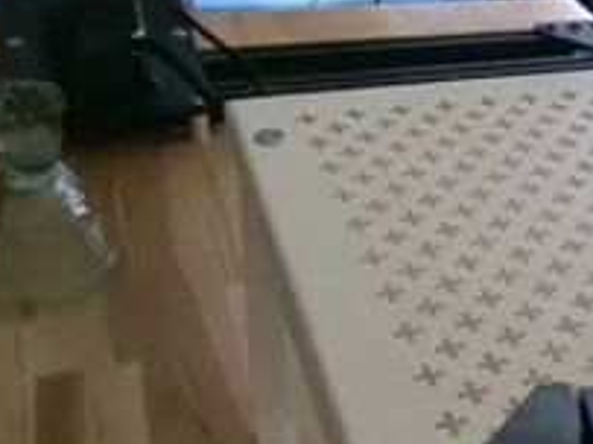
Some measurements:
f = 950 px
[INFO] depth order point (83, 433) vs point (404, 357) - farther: Point (83, 433).
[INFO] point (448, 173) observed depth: 291 mm.
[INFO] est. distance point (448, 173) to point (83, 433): 211 mm.
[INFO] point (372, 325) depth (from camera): 231 mm.
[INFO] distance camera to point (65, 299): 493 mm.
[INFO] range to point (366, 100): 332 mm.
